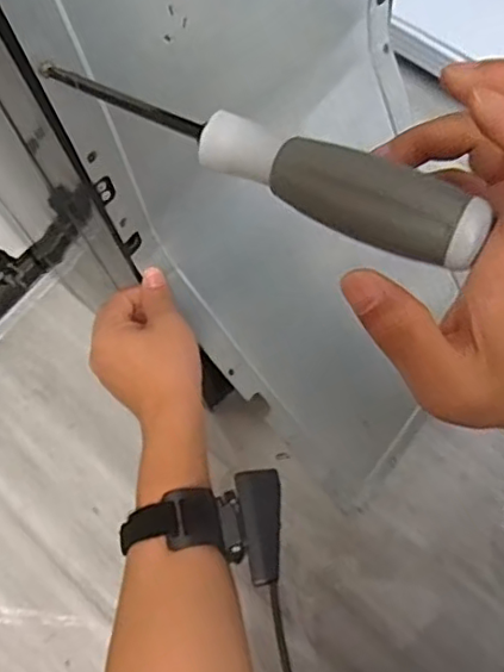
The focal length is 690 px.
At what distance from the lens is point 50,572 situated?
0.87 metres

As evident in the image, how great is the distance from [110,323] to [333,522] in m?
0.48

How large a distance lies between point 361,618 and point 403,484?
0.536ft

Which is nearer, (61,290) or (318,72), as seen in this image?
(318,72)

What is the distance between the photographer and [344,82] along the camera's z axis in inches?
22.69

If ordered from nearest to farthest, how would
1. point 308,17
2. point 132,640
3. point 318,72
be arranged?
point 132,640
point 308,17
point 318,72

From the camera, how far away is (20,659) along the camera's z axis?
33.13 inches

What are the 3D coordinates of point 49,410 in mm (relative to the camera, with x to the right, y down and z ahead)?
(-275, 100, 941)

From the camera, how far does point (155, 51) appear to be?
14.56 inches

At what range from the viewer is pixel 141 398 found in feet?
1.54

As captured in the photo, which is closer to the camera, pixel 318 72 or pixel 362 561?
pixel 318 72

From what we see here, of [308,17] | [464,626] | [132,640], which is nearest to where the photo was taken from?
[132,640]

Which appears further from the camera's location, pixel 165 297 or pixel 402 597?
pixel 402 597

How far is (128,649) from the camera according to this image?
0.38m

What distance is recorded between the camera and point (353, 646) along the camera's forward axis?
32.60 inches

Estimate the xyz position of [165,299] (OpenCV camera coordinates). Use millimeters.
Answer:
(-65, -28, 510)

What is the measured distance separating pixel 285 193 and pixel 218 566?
0.24 m

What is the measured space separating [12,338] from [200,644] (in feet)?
2.28

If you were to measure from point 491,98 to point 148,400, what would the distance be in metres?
0.32

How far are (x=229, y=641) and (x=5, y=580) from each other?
57.6 centimetres

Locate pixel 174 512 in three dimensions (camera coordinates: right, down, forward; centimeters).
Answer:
(-4.7, 10.6, 42.2)

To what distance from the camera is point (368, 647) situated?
2.716ft

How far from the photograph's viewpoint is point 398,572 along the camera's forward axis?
0.85 m
